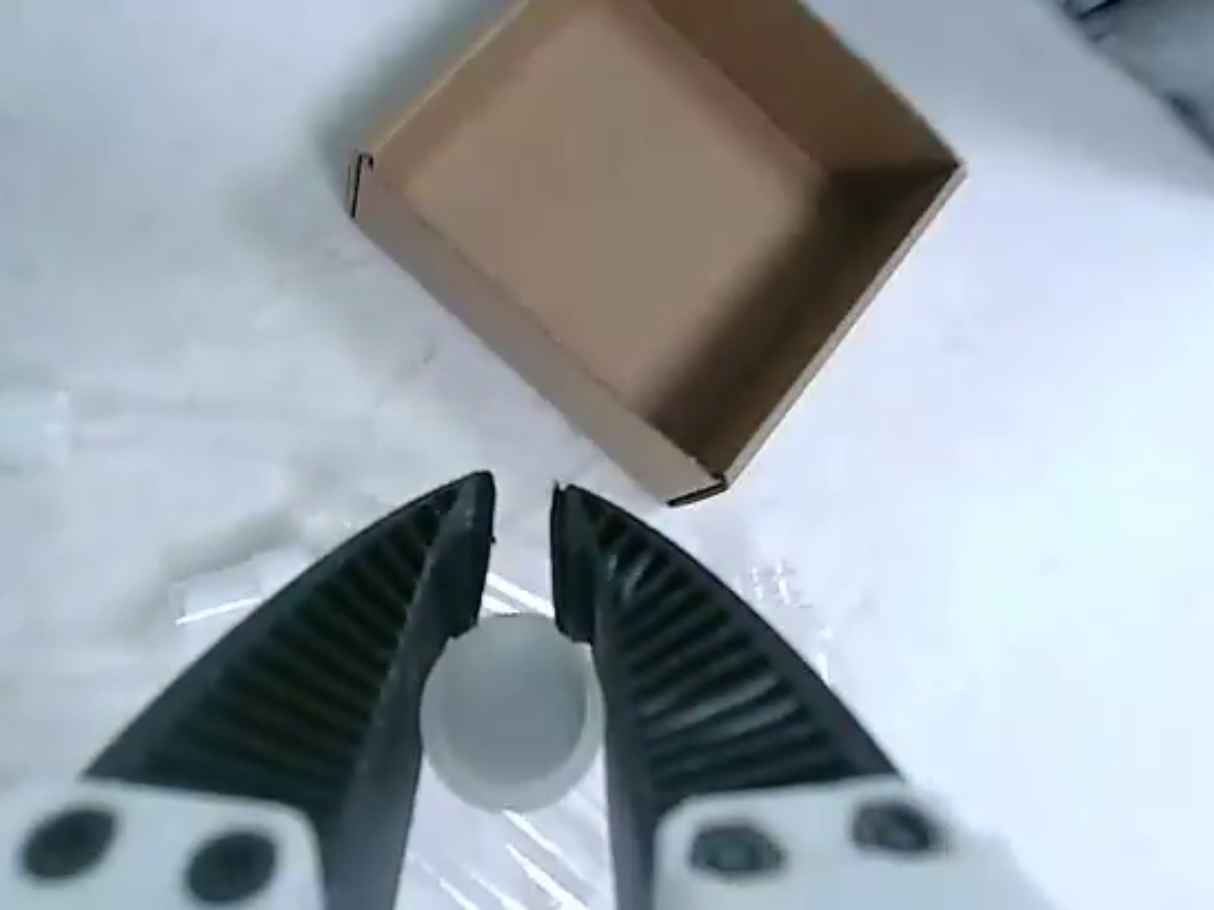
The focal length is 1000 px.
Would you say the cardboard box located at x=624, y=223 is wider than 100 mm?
yes
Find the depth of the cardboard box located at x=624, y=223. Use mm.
374
